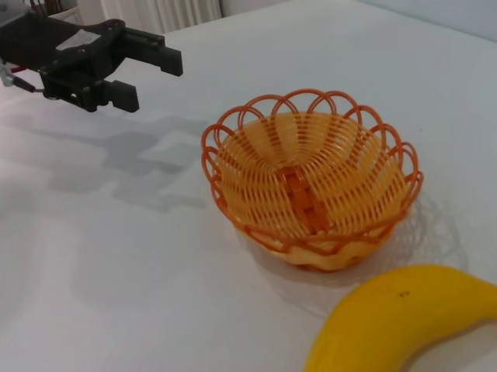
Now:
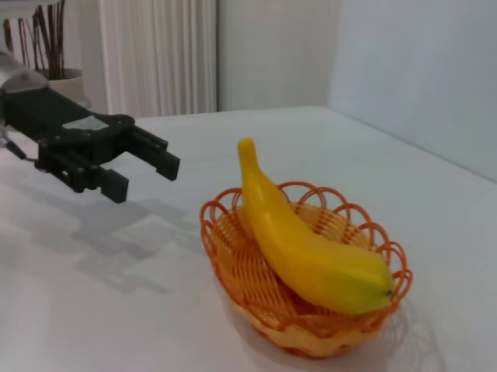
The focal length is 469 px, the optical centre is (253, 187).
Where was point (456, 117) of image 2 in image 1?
out of view
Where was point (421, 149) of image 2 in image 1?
[439, 26]
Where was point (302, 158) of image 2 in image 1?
[311, 59]
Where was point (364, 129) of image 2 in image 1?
[376, 13]
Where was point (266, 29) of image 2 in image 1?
out of view
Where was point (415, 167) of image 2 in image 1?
[434, 48]
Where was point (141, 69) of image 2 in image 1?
out of view
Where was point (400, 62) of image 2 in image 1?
out of view
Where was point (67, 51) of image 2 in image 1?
out of view
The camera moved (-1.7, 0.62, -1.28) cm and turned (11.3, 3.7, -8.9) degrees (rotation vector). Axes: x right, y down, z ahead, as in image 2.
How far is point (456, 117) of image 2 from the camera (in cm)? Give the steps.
Match in image 1: out of view, so can't triangulate
Estimated depth ≈ 60.4 cm
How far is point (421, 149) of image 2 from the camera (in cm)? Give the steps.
Match in image 1: (439, 26)
Lens distortion: small
Corrected for the turn = (439, 26) rotated by (-11.3, -3.7, 8.9) degrees = (412, 152)
Parallax in x = 412 − 421 = -9 px, too small to triangulate
Estimated depth ≈ 66.1 cm
